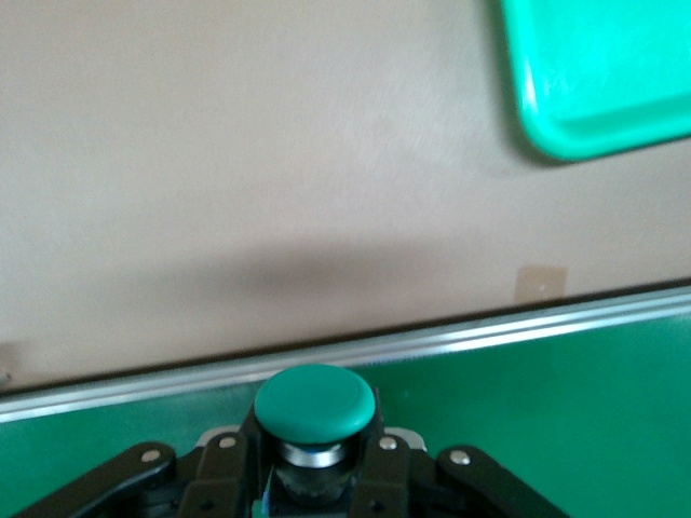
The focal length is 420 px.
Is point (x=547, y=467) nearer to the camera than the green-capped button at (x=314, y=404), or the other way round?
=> It looks like the green-capped button at (x=314, y=404) is nearer.
